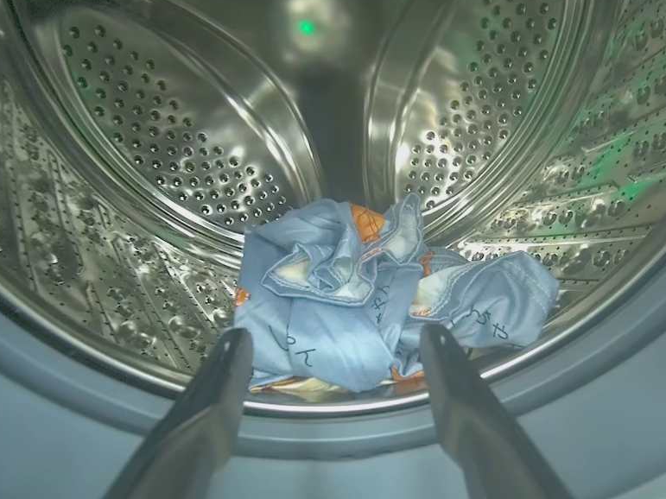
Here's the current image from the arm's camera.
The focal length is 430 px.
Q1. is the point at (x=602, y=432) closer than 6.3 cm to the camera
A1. No

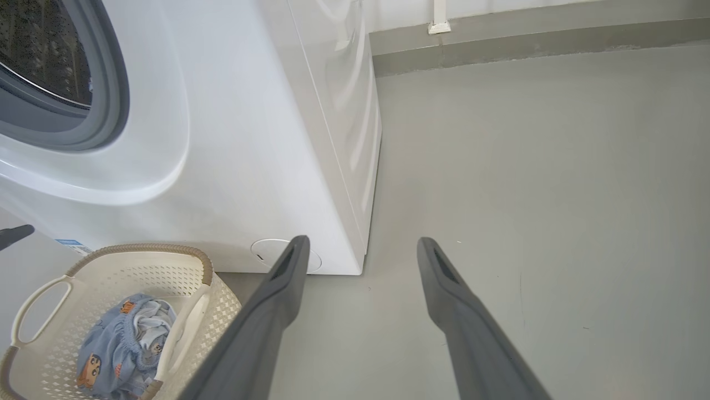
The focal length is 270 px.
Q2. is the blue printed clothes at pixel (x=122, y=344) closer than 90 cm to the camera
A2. Yes

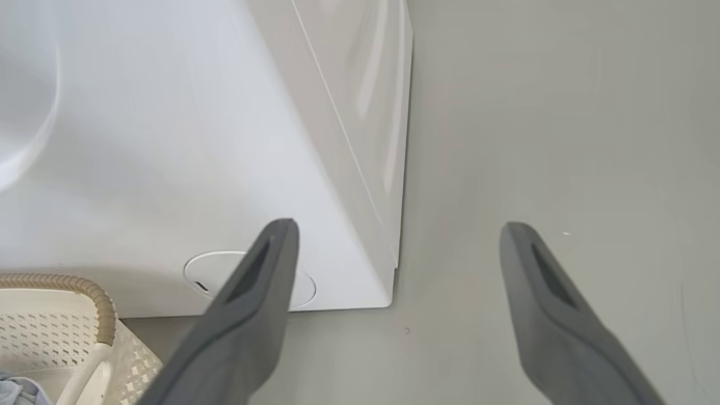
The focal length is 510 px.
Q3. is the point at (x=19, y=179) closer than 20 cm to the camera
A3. No

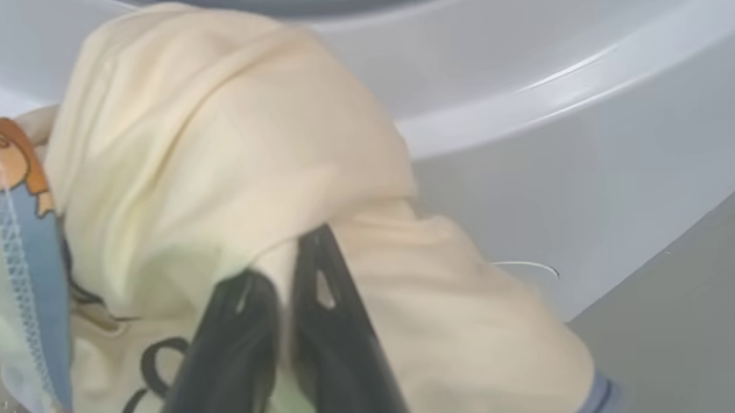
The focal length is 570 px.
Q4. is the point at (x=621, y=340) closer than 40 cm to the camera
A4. No

